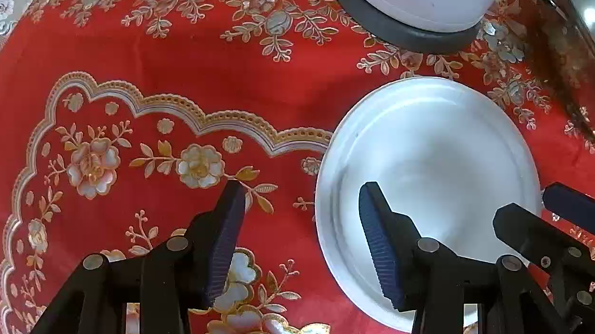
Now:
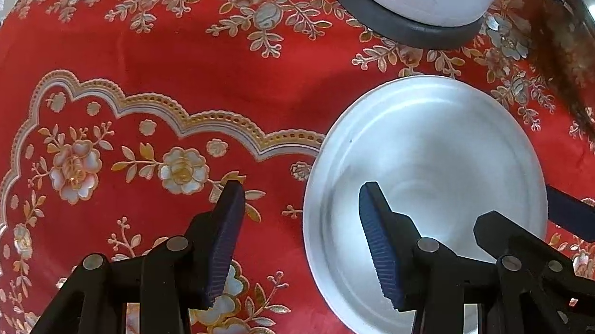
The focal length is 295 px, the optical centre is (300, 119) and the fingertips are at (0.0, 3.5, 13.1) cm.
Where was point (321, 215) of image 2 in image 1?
[331, 206]
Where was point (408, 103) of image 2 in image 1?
[410, 102]
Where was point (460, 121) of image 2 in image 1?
[459, 120]
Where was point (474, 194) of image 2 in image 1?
[474, 190]
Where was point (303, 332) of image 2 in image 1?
[313, 318]
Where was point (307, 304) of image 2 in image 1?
[316, 292]
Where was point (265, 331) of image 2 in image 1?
[276, 318]
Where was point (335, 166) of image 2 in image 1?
[342, 161]
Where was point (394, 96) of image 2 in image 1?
[396, 96]
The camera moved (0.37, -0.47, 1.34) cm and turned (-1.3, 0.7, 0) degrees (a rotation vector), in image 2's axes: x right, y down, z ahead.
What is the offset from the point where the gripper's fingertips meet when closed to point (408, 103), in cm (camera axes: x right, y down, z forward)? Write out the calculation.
In image 1: (410, 102)
Lens distortion: small
Without the rotation = (410, 102) rotated by (1.3, -0.7, 0) degrees = (406, 95)
Shift in y = 95 - 103 = -8 px, too small to triangulate
Depth ≈ 12.9 cm
Right of the camera ≈ 4.9 cm
Down from the camera ≈ -0.7 cm
From the fingertips = (right, down, depth) - fingertips = (4.9, -0.7, 12.9) - (0.0, 3.5, 13.1) = (4.9, -4.2, -0.2) cm
Between the fingers? no
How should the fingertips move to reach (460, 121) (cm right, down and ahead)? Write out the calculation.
In image 1: (459, 120)
Lens distortion: too large to triangulate
Depth ≈ 13.5 cm
Right of the camera ≈ 8.1 cm
Down from the camera ≈ 0.1 cm
From the fingertips = (right, down, depth) - fingertips = (8.1, 0.1, 13.5) - (0.0, 3.5, 13.1) = (8.1, -3.4, 0.4) cm
Between the fingers? no
